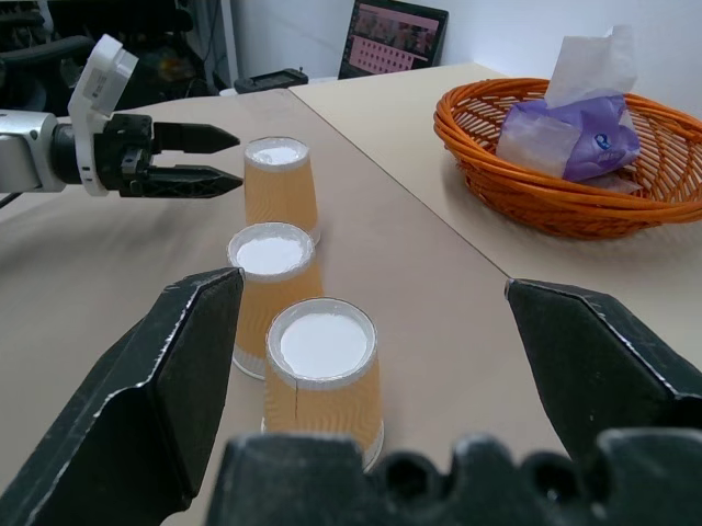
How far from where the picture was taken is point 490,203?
444mm

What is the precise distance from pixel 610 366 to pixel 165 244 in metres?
0.377

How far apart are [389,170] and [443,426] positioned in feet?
1.070

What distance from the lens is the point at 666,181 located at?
0.429 m

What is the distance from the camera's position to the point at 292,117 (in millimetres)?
634

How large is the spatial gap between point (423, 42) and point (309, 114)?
1.375 feet

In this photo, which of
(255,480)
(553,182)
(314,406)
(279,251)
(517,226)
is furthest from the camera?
(517,226)

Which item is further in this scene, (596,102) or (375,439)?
(596,102)

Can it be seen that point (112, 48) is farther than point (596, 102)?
No

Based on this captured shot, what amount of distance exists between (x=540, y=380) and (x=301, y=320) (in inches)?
5.60

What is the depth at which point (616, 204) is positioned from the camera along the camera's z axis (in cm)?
33.2

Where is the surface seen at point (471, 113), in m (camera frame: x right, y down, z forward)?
(0.150, -0.177, 0.515)

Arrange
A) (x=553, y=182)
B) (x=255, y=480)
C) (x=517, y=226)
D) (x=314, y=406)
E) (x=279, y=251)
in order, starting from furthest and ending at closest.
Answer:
1. (x=517, y=226)
2. (x=553, y=182)
3. (x=279, y=251)
4. (x=314, y=406)
5. (x=255, y=480)

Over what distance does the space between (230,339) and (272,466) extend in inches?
1.79

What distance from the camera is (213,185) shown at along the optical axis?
35.0 cm

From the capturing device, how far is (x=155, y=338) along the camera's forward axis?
0.212 feet

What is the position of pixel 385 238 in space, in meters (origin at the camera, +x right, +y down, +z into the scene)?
(0.038, -0.022, 0.408)

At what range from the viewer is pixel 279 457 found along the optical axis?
49 millimetres

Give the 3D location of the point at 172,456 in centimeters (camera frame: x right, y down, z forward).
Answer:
(-2.5, 2.9, 6.4)

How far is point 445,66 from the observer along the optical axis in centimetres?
86.3

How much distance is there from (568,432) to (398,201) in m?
0.394

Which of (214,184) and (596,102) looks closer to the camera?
(214,184)

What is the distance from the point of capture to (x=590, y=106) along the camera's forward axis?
0.429m
